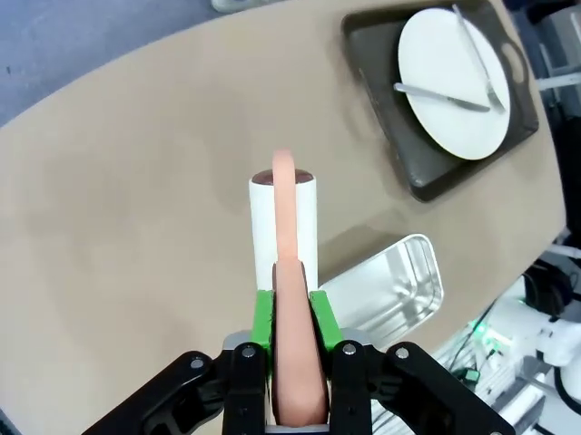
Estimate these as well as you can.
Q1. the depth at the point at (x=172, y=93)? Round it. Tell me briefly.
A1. 36 centimetres from the camera.

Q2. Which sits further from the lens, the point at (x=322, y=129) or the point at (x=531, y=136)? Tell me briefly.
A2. The point at (x=531, y=136).

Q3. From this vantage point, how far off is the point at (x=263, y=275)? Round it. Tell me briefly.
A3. Somewhere near 21 centimetres.

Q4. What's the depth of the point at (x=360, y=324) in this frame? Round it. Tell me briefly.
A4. Looks like 45 centimetres.

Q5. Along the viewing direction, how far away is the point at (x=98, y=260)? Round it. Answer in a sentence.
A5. It's 35 centimetres away.

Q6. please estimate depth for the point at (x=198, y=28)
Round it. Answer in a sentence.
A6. The camera is 36 centimetres from the point at (x=198, y=28).

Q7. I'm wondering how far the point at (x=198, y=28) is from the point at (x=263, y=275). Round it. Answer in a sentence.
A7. They're about 33 centimetres apart.

